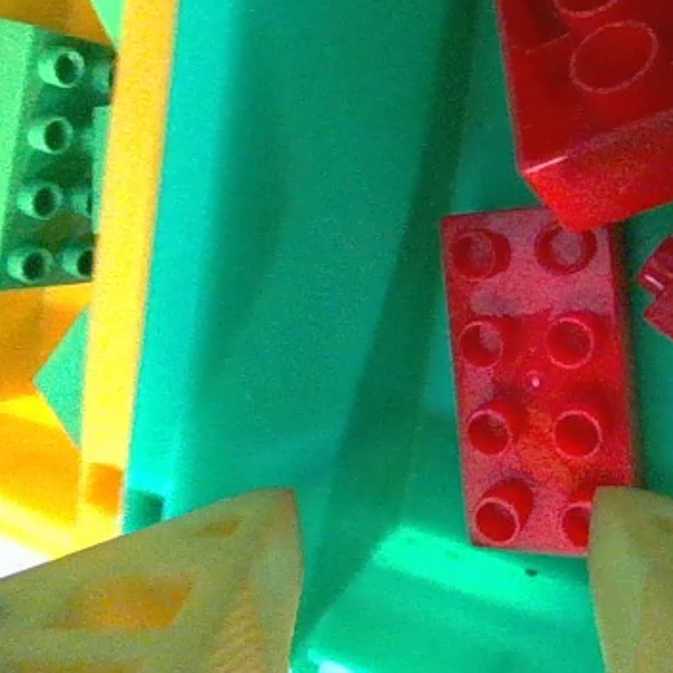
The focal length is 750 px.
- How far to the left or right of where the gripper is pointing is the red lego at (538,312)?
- right by 1.7 centimeters
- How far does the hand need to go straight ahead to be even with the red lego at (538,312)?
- approx. 4.5 centimeters
